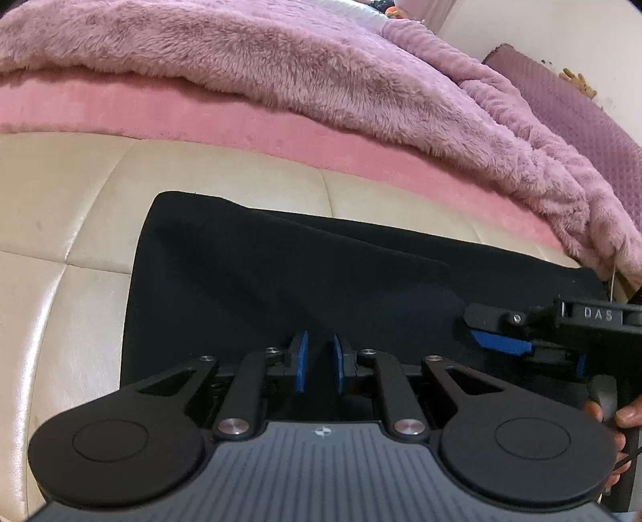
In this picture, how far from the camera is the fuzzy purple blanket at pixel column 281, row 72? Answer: 27.6 cm
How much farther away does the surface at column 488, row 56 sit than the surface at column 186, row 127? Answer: 141.2 cm
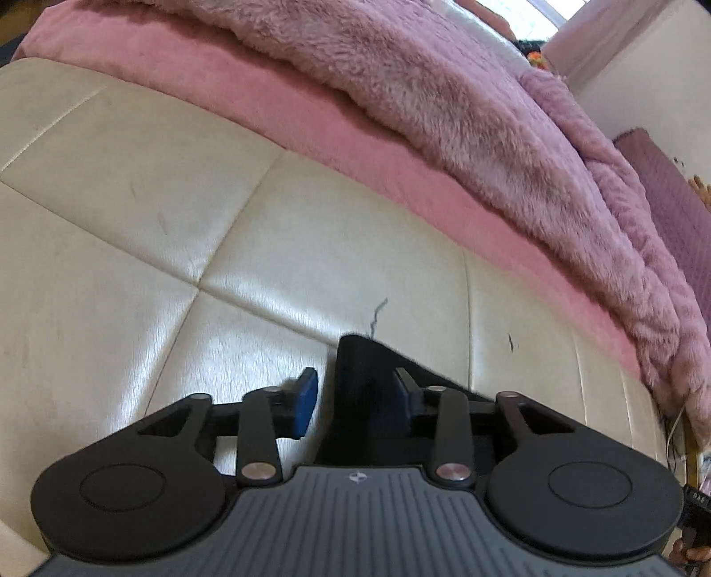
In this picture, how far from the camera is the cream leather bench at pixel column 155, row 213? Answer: 17.3 cm
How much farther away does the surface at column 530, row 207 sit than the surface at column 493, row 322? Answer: 6.5 cm
